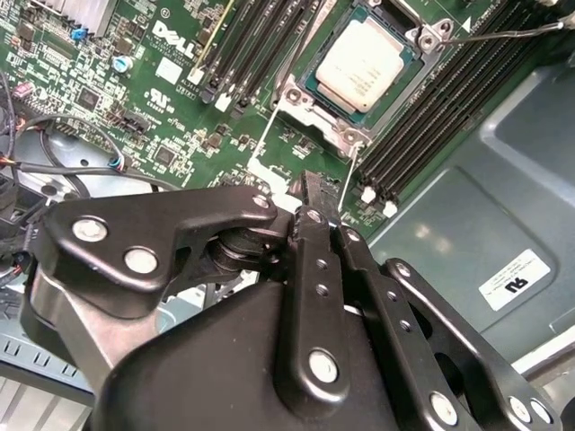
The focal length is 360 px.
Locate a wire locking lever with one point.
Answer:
(349, 175)

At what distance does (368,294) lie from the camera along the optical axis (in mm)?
95

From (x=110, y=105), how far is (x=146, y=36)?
51mm

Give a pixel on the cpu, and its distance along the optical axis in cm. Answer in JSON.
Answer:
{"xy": [364, 63], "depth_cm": 21.0}

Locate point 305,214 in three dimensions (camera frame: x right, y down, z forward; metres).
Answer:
(0.006, 0.000, 0.123)

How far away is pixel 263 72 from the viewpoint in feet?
0.712

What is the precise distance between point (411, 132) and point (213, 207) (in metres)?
0.181

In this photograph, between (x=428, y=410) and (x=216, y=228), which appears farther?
(x=216, y=228)

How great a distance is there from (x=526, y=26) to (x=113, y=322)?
0.846ft

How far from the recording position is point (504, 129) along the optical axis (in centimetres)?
22.4

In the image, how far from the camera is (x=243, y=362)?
0.210 ft

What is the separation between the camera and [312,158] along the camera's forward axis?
25.0 cm

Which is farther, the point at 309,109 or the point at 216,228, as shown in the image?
the point at 309,109

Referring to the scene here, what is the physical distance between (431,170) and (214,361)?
0.231 m

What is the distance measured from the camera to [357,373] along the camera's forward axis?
0.074 m

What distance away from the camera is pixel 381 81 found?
0.215 m

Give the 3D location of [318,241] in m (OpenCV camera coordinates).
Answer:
(0.010, 0.008, 0.107)

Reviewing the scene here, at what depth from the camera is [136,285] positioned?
0.065m

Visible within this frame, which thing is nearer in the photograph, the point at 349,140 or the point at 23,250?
the point at 23,250
